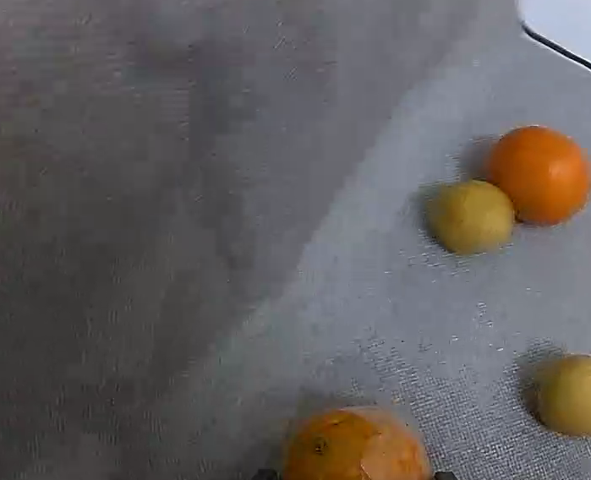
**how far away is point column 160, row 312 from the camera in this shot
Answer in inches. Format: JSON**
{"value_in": 5.5}

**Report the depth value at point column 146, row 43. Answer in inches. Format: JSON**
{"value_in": 3.5}

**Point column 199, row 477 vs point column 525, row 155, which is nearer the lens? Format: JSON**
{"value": "point column 199, row 477"}

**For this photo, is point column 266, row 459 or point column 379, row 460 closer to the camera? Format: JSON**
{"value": "point column 379, row 460"}

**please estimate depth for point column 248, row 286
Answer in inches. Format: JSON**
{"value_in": 7.2}

